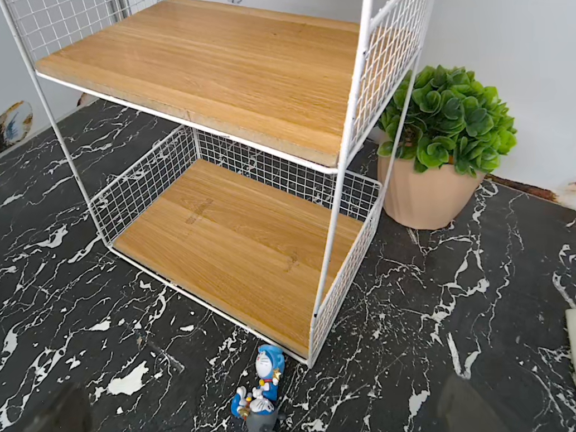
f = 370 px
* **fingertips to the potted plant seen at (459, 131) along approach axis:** 305 millimetres
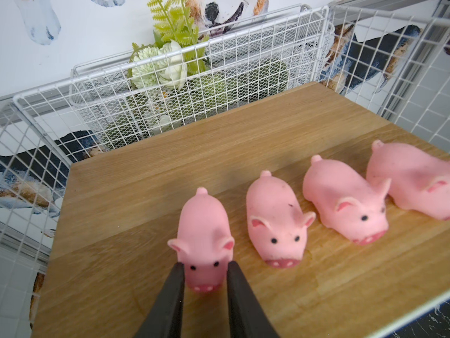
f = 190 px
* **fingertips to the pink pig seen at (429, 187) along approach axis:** 20 millimetres
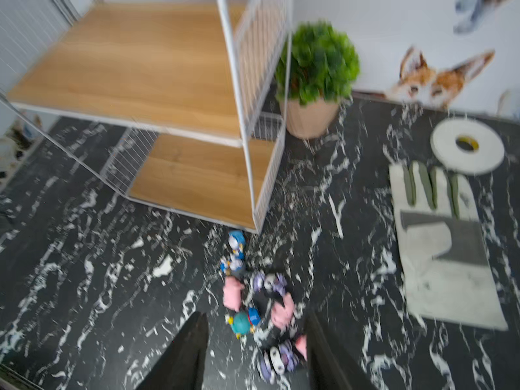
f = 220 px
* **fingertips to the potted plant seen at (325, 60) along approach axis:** 321 millimetres
